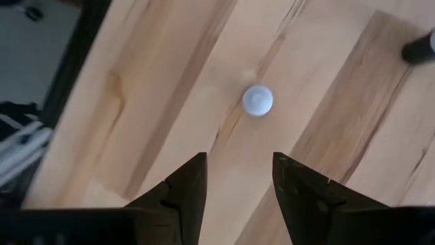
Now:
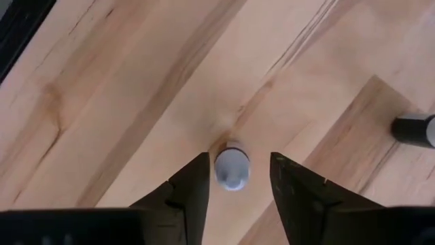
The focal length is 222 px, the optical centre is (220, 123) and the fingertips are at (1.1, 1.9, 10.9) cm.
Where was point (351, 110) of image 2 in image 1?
[359, 46]
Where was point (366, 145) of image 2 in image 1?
[380, 74]
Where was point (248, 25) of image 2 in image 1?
out of view
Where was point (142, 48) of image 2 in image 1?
[175, 26]
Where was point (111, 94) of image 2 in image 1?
[156, 67]
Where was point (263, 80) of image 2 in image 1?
[276, 34]
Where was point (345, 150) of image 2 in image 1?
[359, 82]
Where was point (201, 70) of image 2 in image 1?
[224, 35]
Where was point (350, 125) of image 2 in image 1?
[360, 60]
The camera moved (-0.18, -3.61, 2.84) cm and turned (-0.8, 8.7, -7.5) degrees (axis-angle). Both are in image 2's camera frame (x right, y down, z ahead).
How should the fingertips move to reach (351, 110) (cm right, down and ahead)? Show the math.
In image 1: (359, 46)
Lens distortion: small
Without the rotation = (359, 46) rotated by (0.8, -8.7, 7.5) degrees = (324, 64)
Disparity in y = 64 - 110 = -46 px
Pixels from centre = 64 - 123 = -59 px
Depth = (focal length · move down - pixels from centre · move ahead) / disparity = (222 · (-3.61) - (-59) · 2.84) / (-46) = (-801.42 - (-167.56)) / (-46) = -633.86 / (-46) = 13.8 cm
Right of the camera = (x - centre x) · depth / focal length = (351 - 220) · 13.8 / 222 = 8.1 cm
Down from the camera = (y - centre y) · depth / focal length = (110 - 123) · 13.8 / 222 = -0.8 cm
From the fingertips = (right, down, depth) - fingertips = (8.1, -0.8, 13.8) - (1.1, 1.9, 10.9) = (7.0, -2.7, 2.9) cm
Between the fingers? no
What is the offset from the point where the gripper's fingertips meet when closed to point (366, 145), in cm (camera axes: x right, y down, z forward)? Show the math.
In image 1: (380, 74)
Lens distortion: small
Without the rotation = (380, 74) rotated by (0.8, -8.7, 7.5) degrees = (338, 93)
Disparity in y = 93 - 145 = -52 px
Pixels from centre = 93 - 123 = -30 px
Depth = (focal length · move down - pixels from centre · move ahead) / disparity = (222 · (-3.61) - (-30) · 2.84) / (-52) = (-801.42 - (-85.2)) / (-52) = -716.22 / (-52) = 13.8 cm
Right of the camera = (x - centre x) · depth / focal length = (366 - 220) · 13.8 / 222 = 9.1 cm
Down from the camera = (y - centre y) · depth / focal length = (145 - 123) · 13.8 / 222 = 1.4 cm
From the fingertips = (right, down, depth) - fingertips = (9.1, 1.4, 13.8) - (1.1, 1.9, 10.9) = (8.0, -0.5, 2.9) cm
Between the fingers? no
